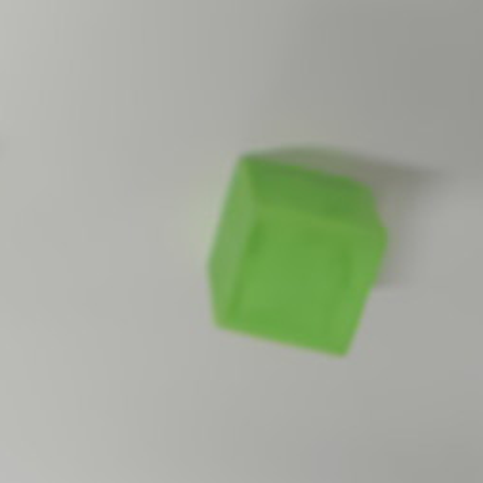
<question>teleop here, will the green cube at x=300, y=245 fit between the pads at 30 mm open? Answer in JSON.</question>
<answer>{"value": false}</answer>
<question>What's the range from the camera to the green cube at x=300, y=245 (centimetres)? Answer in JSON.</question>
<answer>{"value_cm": 37.1}</answer>
